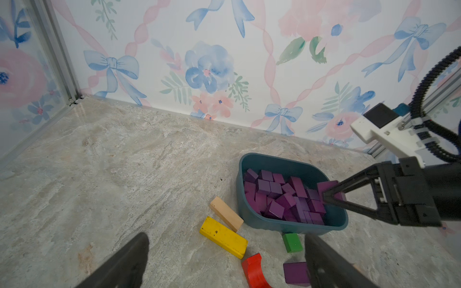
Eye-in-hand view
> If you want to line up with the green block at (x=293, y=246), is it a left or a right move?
right
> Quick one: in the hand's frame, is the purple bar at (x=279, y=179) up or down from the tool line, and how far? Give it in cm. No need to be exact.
down: 17
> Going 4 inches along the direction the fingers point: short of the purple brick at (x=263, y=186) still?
yes
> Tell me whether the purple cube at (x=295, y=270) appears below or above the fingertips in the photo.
below
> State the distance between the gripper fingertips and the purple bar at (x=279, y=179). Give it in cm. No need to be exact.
35
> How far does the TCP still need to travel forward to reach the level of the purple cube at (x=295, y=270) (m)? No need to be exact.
0.10
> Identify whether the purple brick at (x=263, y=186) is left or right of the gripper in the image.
right
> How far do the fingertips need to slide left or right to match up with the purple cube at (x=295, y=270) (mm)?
right: 121
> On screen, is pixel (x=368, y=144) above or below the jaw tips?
above
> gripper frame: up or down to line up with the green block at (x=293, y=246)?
down
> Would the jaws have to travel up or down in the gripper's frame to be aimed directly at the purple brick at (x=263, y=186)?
down
